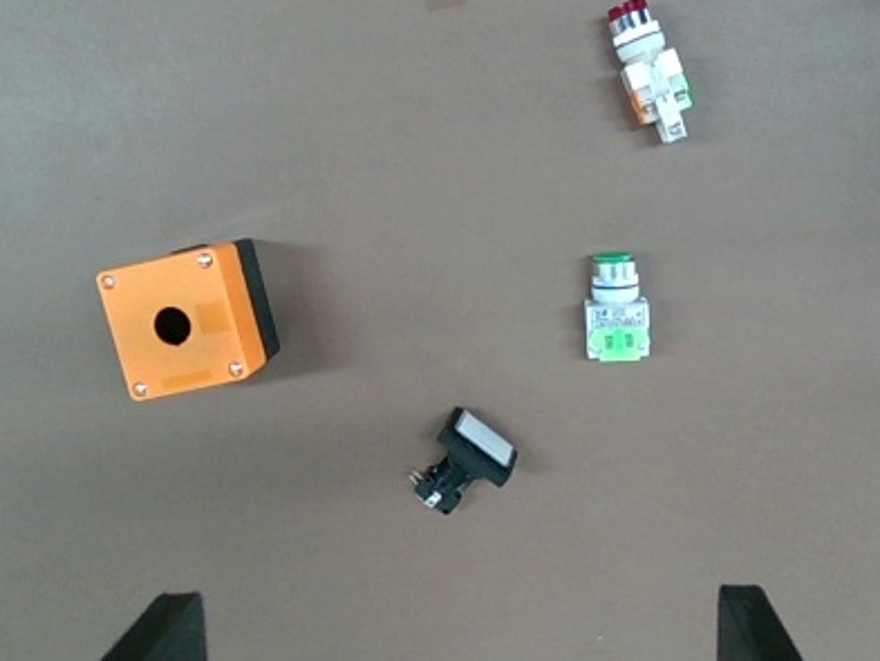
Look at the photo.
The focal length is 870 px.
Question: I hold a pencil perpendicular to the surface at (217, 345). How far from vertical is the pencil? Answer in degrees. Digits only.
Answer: 2

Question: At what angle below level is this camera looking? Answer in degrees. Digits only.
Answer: 76

